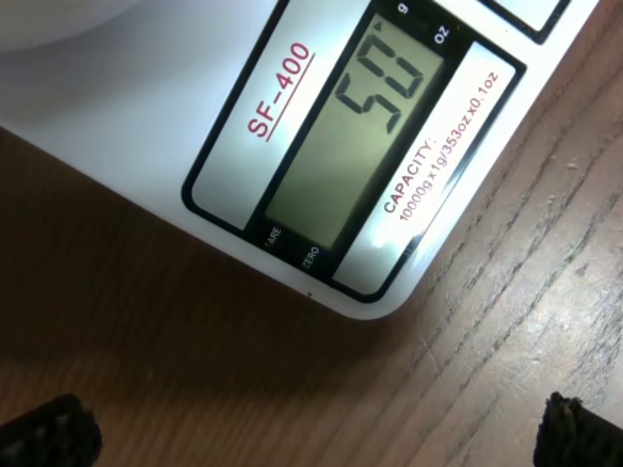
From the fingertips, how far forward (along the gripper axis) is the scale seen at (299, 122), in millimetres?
44 millimetres
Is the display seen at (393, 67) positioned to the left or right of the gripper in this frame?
Right
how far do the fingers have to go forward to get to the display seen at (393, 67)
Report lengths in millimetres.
48 millimetres
